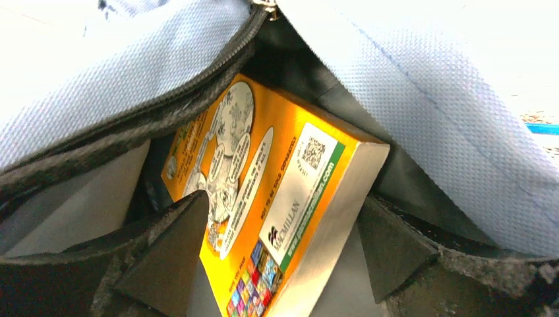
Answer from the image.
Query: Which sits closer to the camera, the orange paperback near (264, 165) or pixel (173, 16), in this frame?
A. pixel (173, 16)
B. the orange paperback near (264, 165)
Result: A
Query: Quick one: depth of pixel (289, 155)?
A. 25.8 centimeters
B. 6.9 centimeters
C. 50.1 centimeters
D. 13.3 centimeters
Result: D
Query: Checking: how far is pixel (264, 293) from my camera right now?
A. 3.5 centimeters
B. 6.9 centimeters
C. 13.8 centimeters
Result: C
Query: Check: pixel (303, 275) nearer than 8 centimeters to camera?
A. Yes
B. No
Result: B
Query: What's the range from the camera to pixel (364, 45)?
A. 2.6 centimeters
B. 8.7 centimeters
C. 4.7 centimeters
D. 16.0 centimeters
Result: B
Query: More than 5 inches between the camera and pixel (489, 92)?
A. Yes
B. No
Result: B
